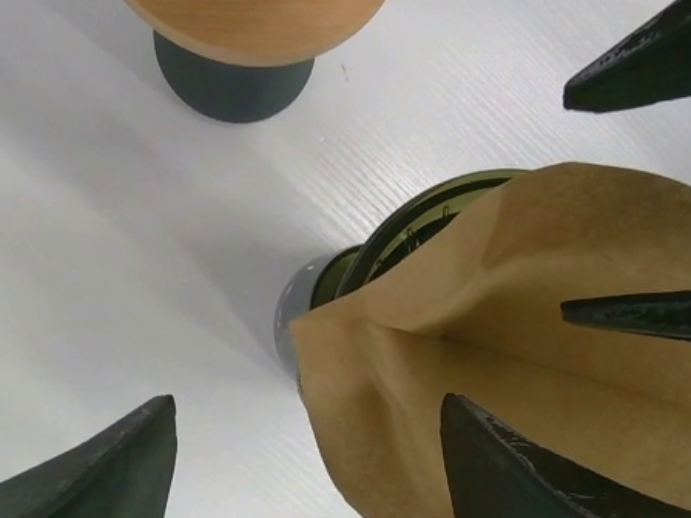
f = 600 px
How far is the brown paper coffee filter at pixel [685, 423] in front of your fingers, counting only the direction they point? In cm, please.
Roughly 0.7 centimetres ahead of the tips.
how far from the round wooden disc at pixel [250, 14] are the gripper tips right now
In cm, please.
Around 14.6 centimetres, I'd say.
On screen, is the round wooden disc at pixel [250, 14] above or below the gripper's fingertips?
The round wooden disc at pixel [250, 14] appears above the gripper's fingertips in the image.
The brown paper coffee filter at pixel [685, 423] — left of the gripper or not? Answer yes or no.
no
